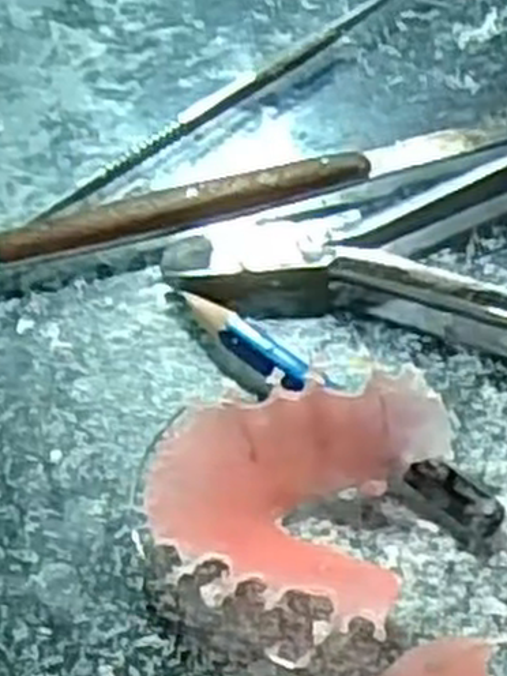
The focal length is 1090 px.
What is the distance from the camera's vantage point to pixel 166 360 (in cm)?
22.0

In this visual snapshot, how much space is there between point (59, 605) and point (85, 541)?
0.041ft

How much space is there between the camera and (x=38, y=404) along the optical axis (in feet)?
0.705

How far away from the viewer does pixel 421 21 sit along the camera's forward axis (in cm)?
28.3

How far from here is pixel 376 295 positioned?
0.228 m

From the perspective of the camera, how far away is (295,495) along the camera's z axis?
202 mm

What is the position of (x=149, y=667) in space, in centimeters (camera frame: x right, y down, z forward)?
(-1.8, 5.6, 18.5)

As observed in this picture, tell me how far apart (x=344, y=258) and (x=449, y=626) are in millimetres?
77

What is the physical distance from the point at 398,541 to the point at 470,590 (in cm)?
1.5

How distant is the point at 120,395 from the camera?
21.5 centimetres

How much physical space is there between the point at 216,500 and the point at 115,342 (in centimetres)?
4.4

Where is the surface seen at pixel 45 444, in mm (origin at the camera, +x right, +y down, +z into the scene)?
(-40, 21, 209)

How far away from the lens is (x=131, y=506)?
202 millimetres

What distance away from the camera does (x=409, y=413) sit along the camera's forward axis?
0.644 feet

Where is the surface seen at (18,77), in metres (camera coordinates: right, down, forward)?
(-0.059, -0.065, 0.270)

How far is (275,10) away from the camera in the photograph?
287mm

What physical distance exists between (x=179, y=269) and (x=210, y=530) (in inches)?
2.56
